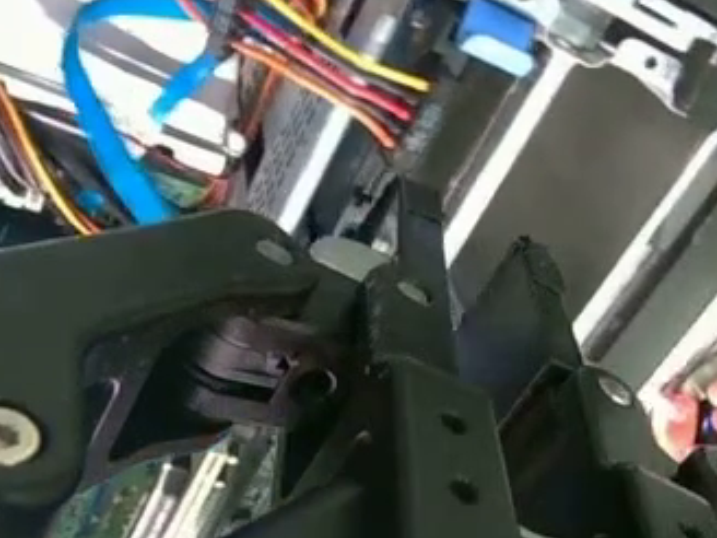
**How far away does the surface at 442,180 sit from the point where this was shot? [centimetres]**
The camera is 21.3 centimetres from the surface at 442,180.

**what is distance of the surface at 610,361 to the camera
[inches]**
Close to 8.9 inches.

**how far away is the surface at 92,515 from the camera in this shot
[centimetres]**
42.5 centimetres or so.

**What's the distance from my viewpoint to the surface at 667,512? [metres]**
0.089 metres from the camera.

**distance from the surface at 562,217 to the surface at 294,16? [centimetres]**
It comes to 13.2 centimetres.

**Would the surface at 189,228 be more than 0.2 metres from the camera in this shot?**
No.

